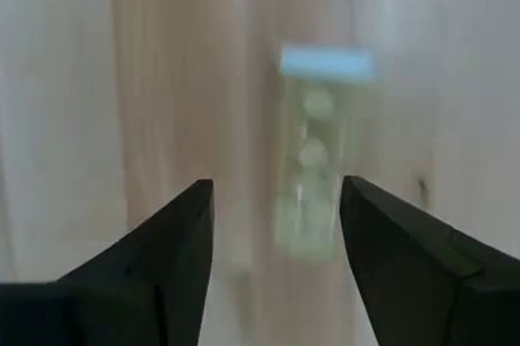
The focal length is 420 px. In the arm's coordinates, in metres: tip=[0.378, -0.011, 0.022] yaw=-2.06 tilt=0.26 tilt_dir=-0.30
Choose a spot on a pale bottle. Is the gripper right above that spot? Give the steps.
Pale bottle: pixel (316, 154)
Going straight down, the gripper lands at: (271, 170)
Gap right in the image ≈ 0.015 m
Gap up in the image ≈ 0.007 m
Image right, in the arm's axes = (cos(yaw), sin(yaw)) = (cos(-2.06), sin(-2.06)) = (-0.470, -0.883)
Image up, in the arm's axes = (-sin(yaw), cos(yaw)) = (0.883, -0.470)
Move = gap right × image right + gap up × image up = 0.015 × (-0.470, -0.883) + 0.007 × (0.883, -0.470) = (-0.001, -0.017) m
Goal = tip + move = (0.378, -0.011) + (-0.001, -0.017) = (0.377, -0.028) m
Length of the move = √((-0.001)² + (-0.017)²) = 0.017 m
Lined up (within 0.02 m)? 0.017 < 0.02, so yes
